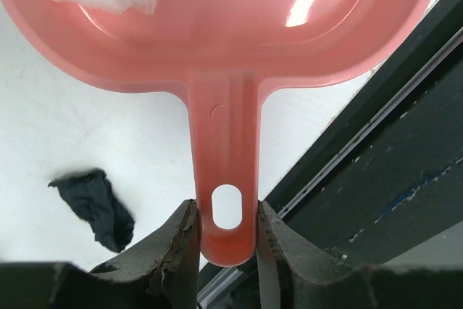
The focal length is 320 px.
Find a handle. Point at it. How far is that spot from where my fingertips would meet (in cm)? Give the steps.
Where the fingertips would meet: at (230, 207), depth ≈ 14.9 cm
Handle: at (223, 101), depth ≈ 11.4 cm
Forward = object depth - fingertip depth = 11.4 - 14.9 = -3.5 cm
Right of the fingertips ≈ -0.2 cm
Down from the fingertips ≈ -4.3 cm
Distance = sqrt(forward^2 + right^2 + down^2) = sqrt((-3.5)^2 + (-0.2)^2 + (-4.3)^2) = 5.5 cm
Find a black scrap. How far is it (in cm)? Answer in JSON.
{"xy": [85, 189], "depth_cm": 25.9}
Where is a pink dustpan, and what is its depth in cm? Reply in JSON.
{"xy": [227, 45], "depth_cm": 12.7}
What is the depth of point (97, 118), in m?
0.215
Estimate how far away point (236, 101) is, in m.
0.114
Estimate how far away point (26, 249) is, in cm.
36.4
